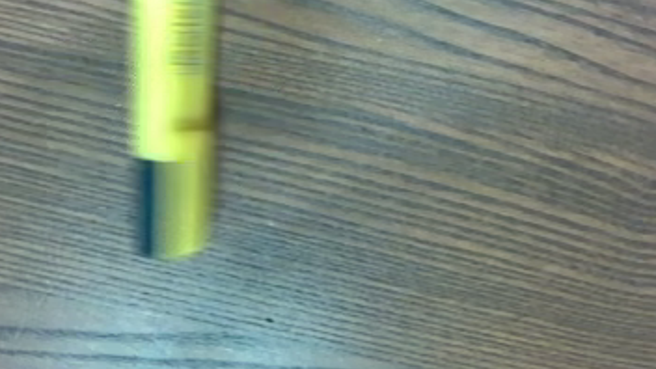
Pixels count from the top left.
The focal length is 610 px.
Give me the range from the camera to the surface at (x=314, y=355). Reply in plain English.
Depth: 23.1 cm.
Distance of the surface at (x=217, y=66) from the lens? Reply in plain English.
Somewhere near 19.7 cm.
how far the surface at (x=284, y=112) from the surface at (x=217, y=66)
Reply in plain English.
Around 2.7 cm, point to point.
